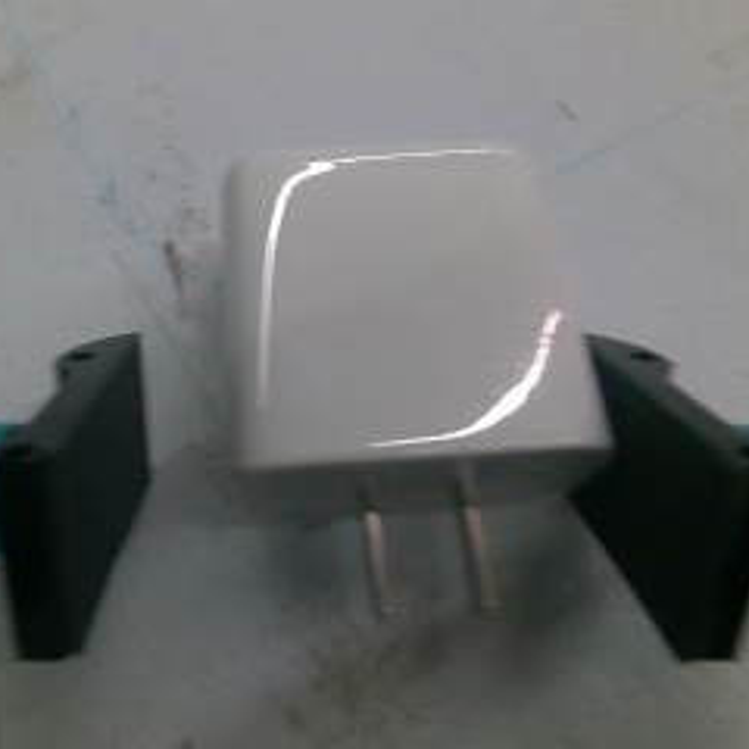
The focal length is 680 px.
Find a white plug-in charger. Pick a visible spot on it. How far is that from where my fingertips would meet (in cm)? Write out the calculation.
Where the fingertips would meet: pixel (351, 419), depth: about 11.4 cm
White plug-in charger: pixel (419, 397), depth: about 8.1 cm
Ahead = object depth - fingertip depth = 8.1 - 11.4 = -3.3 cm
Right of the fingertips: about 0.5 cm
Down from the fingertips: about -0.5 cm
Straight-line distance = sqrt(ahead^2 + right^2 + down^2) = sqrt((-3.3)^2 + 0.5^2 + (-0.5)^2) = 3.4 cm
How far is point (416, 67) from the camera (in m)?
0.144
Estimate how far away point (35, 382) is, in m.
0.111
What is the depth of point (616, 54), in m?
0.146
